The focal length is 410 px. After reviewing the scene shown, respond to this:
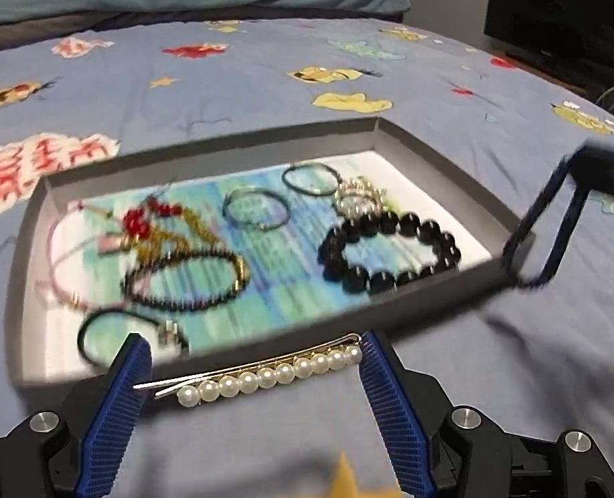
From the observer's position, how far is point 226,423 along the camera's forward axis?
0.160 m

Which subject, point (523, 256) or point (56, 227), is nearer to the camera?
point (523, 256)

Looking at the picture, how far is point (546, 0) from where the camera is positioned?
3.908 ft

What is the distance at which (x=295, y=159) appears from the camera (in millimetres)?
340

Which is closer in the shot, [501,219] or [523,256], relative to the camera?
[523,256]

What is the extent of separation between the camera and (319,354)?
0.117 m

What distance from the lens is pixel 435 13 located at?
75.45 inches

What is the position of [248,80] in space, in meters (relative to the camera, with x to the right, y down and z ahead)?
(-0.078, -0.240, 0.542)

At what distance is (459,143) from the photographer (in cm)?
41.0

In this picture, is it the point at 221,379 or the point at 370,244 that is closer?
the point at 221,379

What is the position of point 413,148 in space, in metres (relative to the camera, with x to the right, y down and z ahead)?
(0.090, -0.082, 0.326)

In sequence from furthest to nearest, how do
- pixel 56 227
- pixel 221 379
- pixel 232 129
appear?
pixel 232 129 > pixel 56 227 > pixel 221 379

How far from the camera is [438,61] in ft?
2.442

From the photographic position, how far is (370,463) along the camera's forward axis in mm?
153

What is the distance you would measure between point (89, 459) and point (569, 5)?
1.766 m

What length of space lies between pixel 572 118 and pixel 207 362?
69.5cm

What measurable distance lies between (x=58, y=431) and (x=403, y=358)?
0.164 m

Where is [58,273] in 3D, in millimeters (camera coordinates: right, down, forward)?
(-152, 16, 220)

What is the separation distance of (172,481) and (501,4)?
1.937 m

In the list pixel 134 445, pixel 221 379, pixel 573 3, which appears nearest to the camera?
pixel 221 379

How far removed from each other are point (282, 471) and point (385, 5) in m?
1.355

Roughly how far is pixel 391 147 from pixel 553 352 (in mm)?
221

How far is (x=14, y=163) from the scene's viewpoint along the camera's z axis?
31.4 centimetres
